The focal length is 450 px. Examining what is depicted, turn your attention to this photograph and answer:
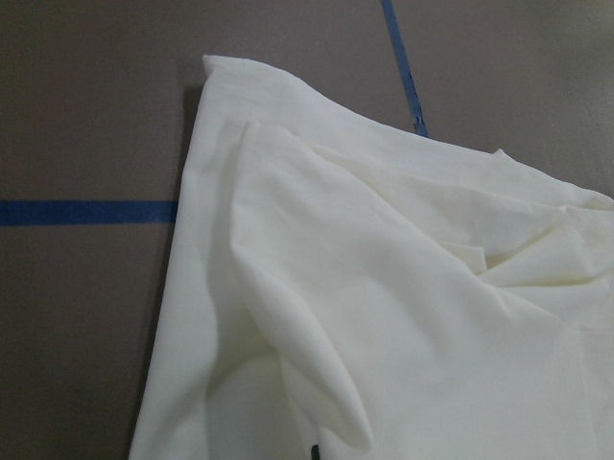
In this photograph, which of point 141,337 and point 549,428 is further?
point 549,428

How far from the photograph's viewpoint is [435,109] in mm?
291

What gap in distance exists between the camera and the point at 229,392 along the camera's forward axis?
0.180 meters

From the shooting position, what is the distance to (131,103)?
198 mm

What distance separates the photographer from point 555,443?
0.249 meters

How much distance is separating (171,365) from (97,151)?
92mm

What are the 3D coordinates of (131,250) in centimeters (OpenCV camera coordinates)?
(-7.0, 0.7, 17.9)

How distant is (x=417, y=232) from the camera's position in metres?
0.235

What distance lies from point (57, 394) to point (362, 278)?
0.133 meters

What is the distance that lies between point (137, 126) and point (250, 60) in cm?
7.0

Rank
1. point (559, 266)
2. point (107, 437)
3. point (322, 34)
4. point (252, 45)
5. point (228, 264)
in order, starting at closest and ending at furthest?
1. point (107, 437)
2. point (228, 264)
3. point (252, 45)
4. point (322, 34)
5. point (559, 266)

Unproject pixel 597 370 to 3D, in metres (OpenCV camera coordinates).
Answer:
(0.185, 0.088, 0.283)

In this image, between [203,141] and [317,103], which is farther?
[317,103]

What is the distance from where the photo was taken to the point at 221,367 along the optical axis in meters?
0.180

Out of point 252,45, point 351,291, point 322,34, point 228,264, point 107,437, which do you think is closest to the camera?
point 107,437

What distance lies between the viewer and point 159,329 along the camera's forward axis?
0.173 metres

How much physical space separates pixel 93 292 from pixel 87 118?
74mm

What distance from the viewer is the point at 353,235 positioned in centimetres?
21.6

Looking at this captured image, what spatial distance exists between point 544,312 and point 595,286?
0.065 metres

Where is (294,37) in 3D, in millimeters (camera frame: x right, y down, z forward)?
(-8, -111, 254)

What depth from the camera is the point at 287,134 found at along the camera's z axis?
218 millimetres

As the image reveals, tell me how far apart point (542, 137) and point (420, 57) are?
0.118 m
